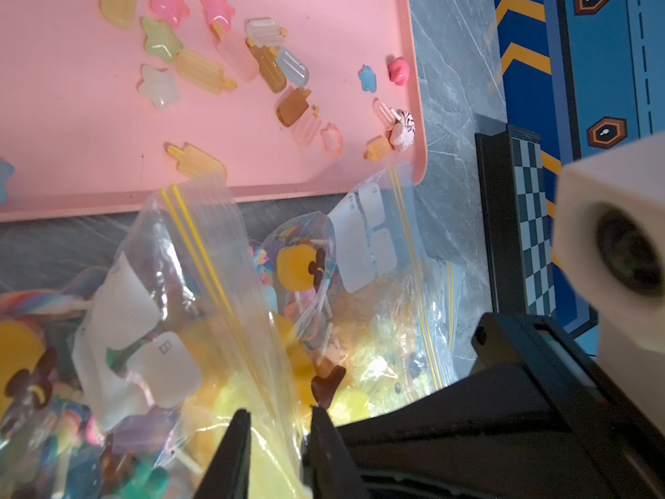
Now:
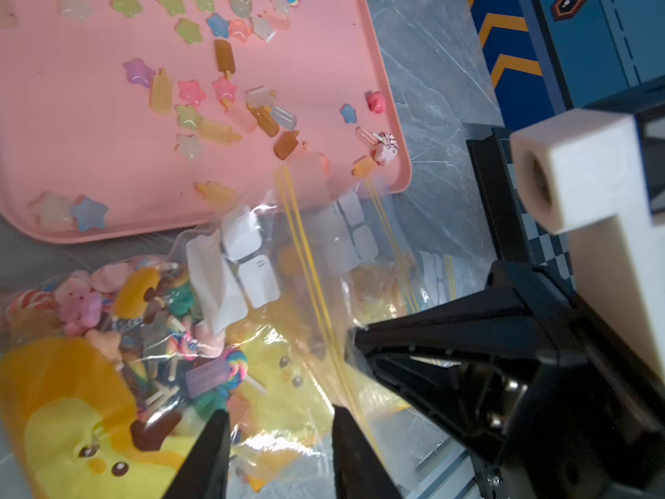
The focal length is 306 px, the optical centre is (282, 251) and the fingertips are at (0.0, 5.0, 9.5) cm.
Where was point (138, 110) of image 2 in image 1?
[81, 12]
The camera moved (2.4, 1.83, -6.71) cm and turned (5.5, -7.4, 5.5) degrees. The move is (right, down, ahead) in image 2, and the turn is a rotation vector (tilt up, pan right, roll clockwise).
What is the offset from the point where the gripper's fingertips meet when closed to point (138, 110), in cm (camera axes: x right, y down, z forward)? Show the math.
Same point in image 1: (81, 12)
Lens distortion: small
Without the rotation = (81, 12) rotated by (-5.5, 7.4, -5.5) degrees = (126, 86)
Parallax in y = 86 - 110 = -24 px
Pixels from centre = 86 - 251 = -165 px
Depth = (focal length · move down - pixels from centre · move ahead) / parallax = (306 · 1.83 - (-165) · (-6.71)) / (-24) = (559.98 - 1107.15) / (-24) = -547.17 / (-24) = 22.8 cm
Right of the camera ≈ -10.8 cm
Down from the camera ≈ -9.9 cm
From the fingertips = (right, down, depth) - fingertips = (-10.8, -9.9, 22.8) - (0.0, 5.0, 9.5) = (-10.8, -14.9, 13.3) cm
Would closing now pinch that exact spot? no
